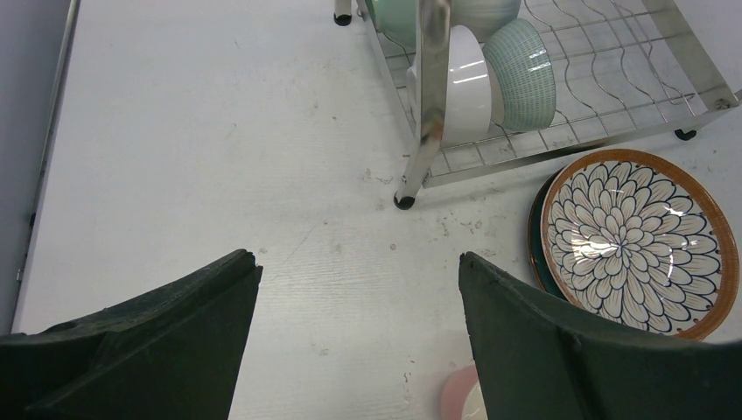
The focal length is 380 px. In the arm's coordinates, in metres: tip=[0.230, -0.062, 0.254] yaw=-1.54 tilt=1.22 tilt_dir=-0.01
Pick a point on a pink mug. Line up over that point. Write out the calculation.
Pink mug: at (462, 402)
Where the gripper would land: (342, 310)
Gap right in the image: about 0.112 m
Gap up in the image: about -0.081 m
Image right, in the arm's axes = (cos(yaw), sin(yaw)) = (cos(-1.54), sin(-1.54)) = (0.031, -1.000)
Image up, in the arm's axes = (-sin(yaw), cos(yaw)) = (1.000, 0.031)
Move = gap right * image right + gap up * image up = 0.112 * (0.031, -1.000) + (-0.081) * (1.000, 0.031) = (-0.078, -0.115) m
Goal = tip + move = (0.230, -0.062) + (-0.078, -0.115) = (0.152, -0.177) m
Distance to move = sqrt((-0.078)^2 + (-0.115)^2) = 0.139 m
Lined up before moving (within 0.02 m)? 0.139 >= 0.02, so no
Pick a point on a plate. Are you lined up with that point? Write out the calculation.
Plate: at (637, 241)
Where the gripper would land: (342, 310)
Gap right in the image: about 0.315 m
Gap up in the image: about 0.074 m
Image right, in the arm's axes = (cos(yaw), sin(yaw)) = (cos(-1.54), sin(-1.54)) = (0.031, -1.000)
Image up, in the arm's axes = (-sin(yaw), cos(yaw)) = (1.000, 0.031)
Move = gap right * image right + gap up * image up = 0.315 * (0.031, -1.000) + 0.074 * (1.000, 0.031) = (0.084, -0.313) m
Goal = tip + move = (0.230, -0.062) + (0.084, -0.313) = (0.314, -0.375) m
Distance to move = sqrt(0.084^2 + (-0.313)^2) = 0.324 m
Lined up (within 0.02 m)? 0.324 >= 0.02, so no
